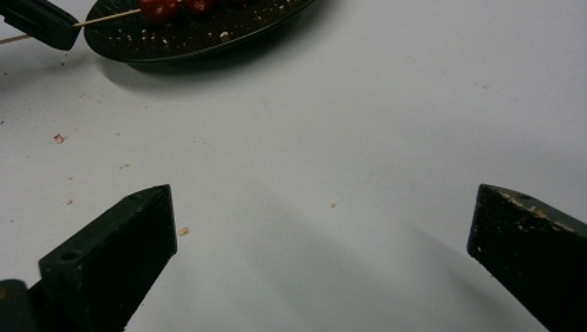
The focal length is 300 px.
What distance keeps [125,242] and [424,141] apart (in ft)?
0.422

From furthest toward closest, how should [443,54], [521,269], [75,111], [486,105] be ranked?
[75,111] > [443,54] > [486,105] > [521,269]

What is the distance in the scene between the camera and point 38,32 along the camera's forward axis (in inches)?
8.72

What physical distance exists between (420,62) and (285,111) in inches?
3.30

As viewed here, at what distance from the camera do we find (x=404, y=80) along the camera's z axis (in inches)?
6.64

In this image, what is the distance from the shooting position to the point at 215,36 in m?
0.204

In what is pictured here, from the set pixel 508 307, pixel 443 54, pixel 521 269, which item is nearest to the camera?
pixel 521 269

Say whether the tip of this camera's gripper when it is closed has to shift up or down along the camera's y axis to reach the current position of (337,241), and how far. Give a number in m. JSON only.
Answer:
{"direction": "down", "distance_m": 0.024}

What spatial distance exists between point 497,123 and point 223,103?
148mm

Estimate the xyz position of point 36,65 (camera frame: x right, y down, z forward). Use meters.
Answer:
(-0.222, -0.087, 0.258)

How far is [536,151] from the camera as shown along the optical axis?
12.9cm

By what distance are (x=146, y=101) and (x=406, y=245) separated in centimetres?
18.1

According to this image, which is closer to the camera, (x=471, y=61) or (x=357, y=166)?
(x=357, y=166)

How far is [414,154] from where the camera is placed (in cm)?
14.0

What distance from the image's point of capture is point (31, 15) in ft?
0.705

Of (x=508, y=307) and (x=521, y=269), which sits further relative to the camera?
(x=508, y=307)

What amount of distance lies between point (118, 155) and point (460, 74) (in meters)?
0.199

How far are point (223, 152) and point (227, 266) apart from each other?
0.062m

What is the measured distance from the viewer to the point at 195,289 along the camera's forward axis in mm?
121

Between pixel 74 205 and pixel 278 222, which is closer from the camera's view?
pixel 278 222

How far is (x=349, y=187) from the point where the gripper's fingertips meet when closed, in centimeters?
2.9

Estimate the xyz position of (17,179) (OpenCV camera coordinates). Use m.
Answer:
(-0.164, 0.008, 0.178)

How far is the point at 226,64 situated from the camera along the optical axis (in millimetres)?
209

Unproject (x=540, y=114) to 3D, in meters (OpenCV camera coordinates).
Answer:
(0.116, -0.024, 0.140)

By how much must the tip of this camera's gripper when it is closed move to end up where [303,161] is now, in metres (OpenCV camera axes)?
(-0.003, -0.009, 0.036)

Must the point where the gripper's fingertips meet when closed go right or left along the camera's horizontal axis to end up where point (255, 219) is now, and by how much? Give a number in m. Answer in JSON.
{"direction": "left", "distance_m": 0.026}

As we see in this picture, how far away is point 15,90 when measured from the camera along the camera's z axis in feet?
0.785
